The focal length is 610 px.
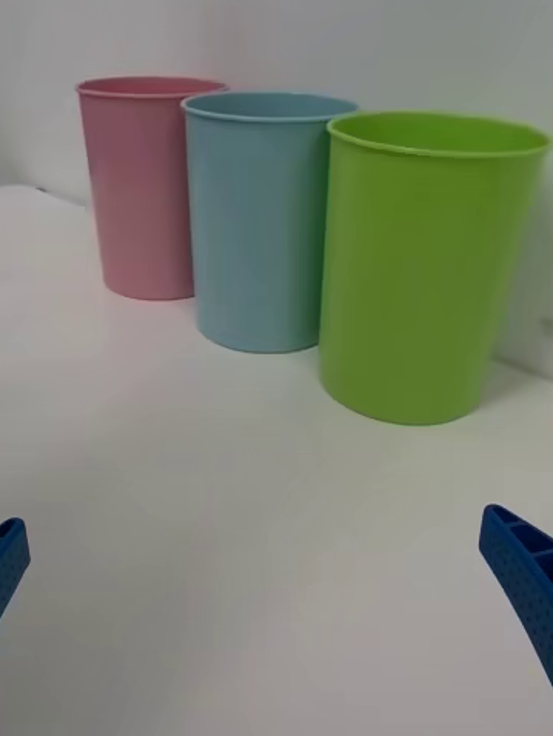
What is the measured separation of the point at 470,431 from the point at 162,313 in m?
0.347

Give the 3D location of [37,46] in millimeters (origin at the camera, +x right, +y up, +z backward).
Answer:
(-360, 485, -883)

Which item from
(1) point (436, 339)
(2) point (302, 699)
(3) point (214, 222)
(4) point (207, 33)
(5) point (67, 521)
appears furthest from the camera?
(4) point (207, 33)

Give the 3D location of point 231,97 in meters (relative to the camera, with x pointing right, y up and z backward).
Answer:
(-0.045, 0.271, -0.600)

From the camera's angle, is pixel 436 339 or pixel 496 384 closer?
pixel 436 339

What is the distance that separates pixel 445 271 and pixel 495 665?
25.3 cm

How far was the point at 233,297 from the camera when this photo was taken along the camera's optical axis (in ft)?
1.894

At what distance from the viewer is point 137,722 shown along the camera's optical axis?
0.960 feet

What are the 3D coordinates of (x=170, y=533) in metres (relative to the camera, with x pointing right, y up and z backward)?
(-0.070, -0.109, -0.397)

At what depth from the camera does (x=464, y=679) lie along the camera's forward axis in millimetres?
321

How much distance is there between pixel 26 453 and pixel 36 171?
2.398 ft

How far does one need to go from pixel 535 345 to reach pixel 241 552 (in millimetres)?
360

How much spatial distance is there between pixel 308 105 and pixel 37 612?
1.667ft

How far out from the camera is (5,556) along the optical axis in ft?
0.406

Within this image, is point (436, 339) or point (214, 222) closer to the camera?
point (436, 339)

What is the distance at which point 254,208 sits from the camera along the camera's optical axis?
521 millimetres

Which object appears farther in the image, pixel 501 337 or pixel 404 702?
pixel 501 337

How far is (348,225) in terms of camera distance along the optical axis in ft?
1.493

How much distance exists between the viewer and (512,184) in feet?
1.344

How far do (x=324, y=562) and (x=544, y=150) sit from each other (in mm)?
312

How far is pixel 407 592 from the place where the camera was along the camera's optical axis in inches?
14.44

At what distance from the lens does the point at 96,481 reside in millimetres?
435

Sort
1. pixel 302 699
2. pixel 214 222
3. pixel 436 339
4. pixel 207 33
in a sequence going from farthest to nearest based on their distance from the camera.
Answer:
pixel 207 33 → pixel 214 222 → pixel 436 339 → pixel 302 699
